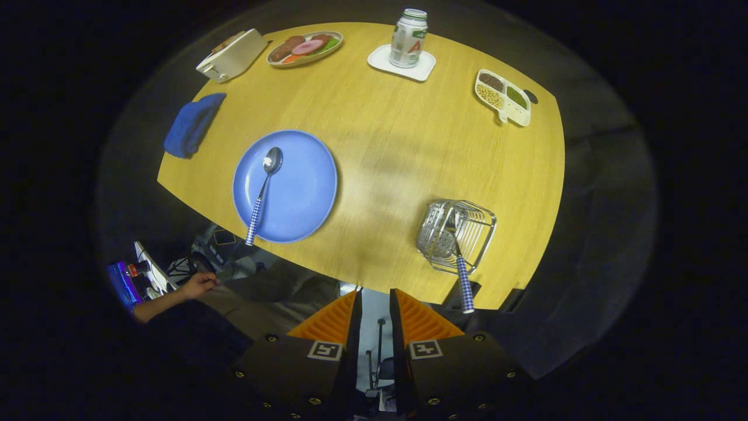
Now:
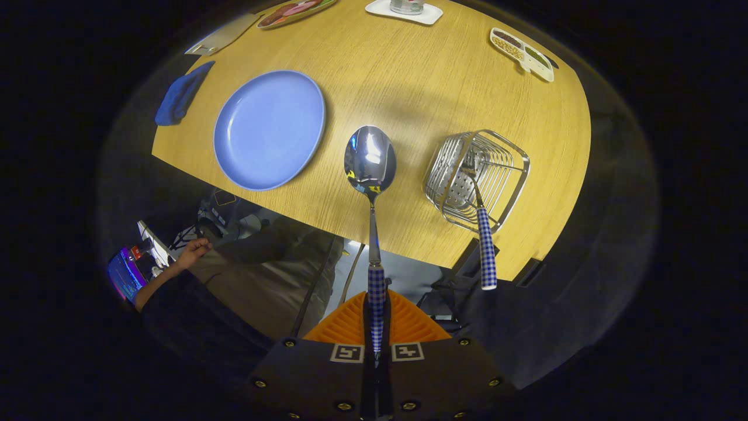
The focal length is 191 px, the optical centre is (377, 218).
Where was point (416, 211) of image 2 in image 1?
[409, 261]
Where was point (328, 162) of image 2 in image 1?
[338, 222]
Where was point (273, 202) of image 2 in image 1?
[287, 252]
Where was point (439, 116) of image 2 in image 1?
[427, 182]
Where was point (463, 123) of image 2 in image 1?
[446, 187]
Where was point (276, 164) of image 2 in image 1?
[292, 220]
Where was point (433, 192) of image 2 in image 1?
[422, 246]
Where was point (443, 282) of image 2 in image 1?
hidden
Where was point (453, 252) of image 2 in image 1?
[442, 291]
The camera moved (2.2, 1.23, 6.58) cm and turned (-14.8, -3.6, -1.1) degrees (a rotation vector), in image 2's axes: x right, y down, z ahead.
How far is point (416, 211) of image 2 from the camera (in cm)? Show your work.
Same point in image 1: (409, 261)
Lens distortion: too large to triangulate
Depth by eye ~ 27.7 cm
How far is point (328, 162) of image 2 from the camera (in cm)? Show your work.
Same point in image 1: (338, 222)
Lens distortion: too large to triangulate
Depth by eye ~ 25.2 cm
